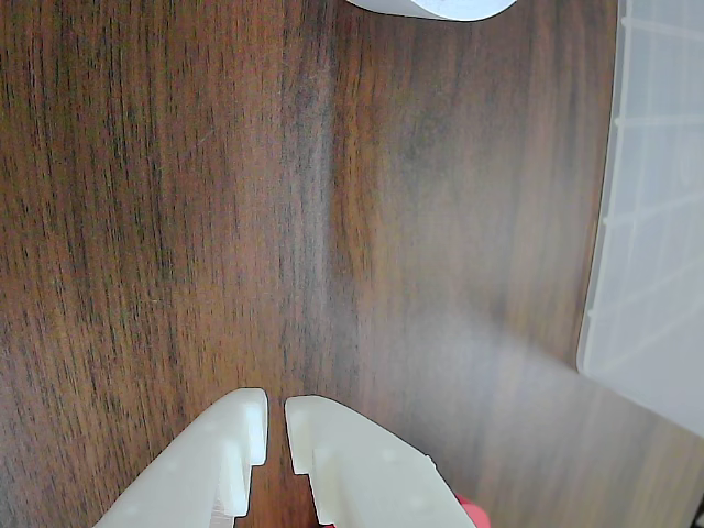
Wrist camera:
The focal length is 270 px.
Q: Can you measure the surface at (78, 266) to the surface at (224, 265)?
Options: 56mm | 114mm | 27mm | 235mm
A: 56mm
Q: Can you tell how far the surface at (69, 305) is from the camera?
Options: 215mm | 409mm | 113mm
A: 113mm
Q: Distance from the surface at (81, 200) to the surface at (69, 305)?
Options: 44mm | 30mm | 65mm | 20mm
A: 44mm
Q: How far into the scene is the surface at (220, 227), counting from the camera?
Options: 236mm | 69mm | 127mm
A: 127mm
Q: Estimate depth: the surface at (91, 319).
Options: 172mm | 79mm | 116mm
A: 116mm
Q: How far does the camera sit from the surface at (81, 132)?
Options: 190mm | 102mm
A: 102mm
Q: Checking: how far is the surface at (78, 266) from my camera right now?
Options: 214mm | 414mm | 111mm | 799mm
A: 111mm
